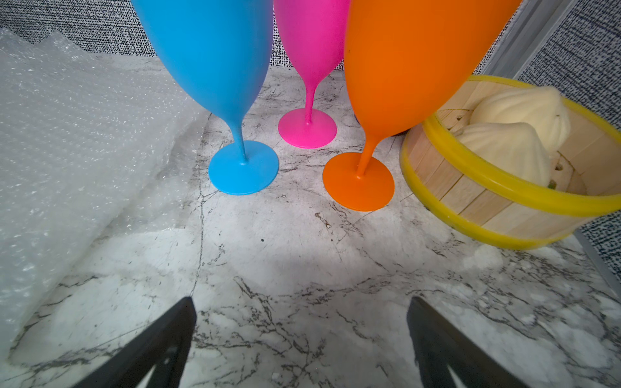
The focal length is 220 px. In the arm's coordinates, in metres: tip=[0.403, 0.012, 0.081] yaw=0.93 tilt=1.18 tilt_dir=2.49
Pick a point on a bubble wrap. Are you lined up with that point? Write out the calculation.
Bubble wrap: pixel (93, 120)
Going straight down, the gripper lands at: (300, 340)
Error right in the image ~ -0.266 m
Error up in the image ~ 0.212 m
Image right, in the arm's axes = (cos(yaw), sin(yaw)) = (cos(0.93), sin(0.93)) = (0.598, 0.802)
Image up, in the arm's axes = (-sin(yaw), cos(yaw)) = (-0.802, 0.598)
Move = error right * image right + error up * image up = -0.266 * (0.598, 0.802) + 0.212 * (-0.802, 0.598) = (-0.329, -0.087) m
Target = tip + move = (0.403, 0.012) + (-0.329, -0.087) = (0.074, -0.075) m
Distance to move = sqrt((-0.329)**2 + (-0.087)**2) = 0.340 m
Lined up (within 0.02 m)? 0.340 >= 0.02, so no
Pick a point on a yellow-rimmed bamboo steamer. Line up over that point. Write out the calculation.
Yellow-rimmed bamboo steamer: pixel (512, 213)
Going straight down, the gripper lands at: (300, 340)
Error right in the image ~ 0.158 m
Error up in the image ~ 0.072 m
Image right, in the arm's axes = (cos(yaw), sin(yaw)) = (cos(0.93), sin(0.93)) = (0.598, 0.802)
Image up, in the arm's axes = (-sin(yaw), cos(yaw)) = (-0.802, 0.598)
Move = error right * image right + error up * image up = 0.158 * (0.598, 0.802) + 0.072 * (-0.802, 0.598) = (0.037, 0.170) m
Target = tip + move = (0.403, 0.012) + (0.037, 0.170) = (0.440, 0.182) m
Distance to move = sqrt(0.037**2 + 0.170**2) = 0.174 m
Lined up before the move (within 0.02 m)? 0.174 >= 0.02, so no
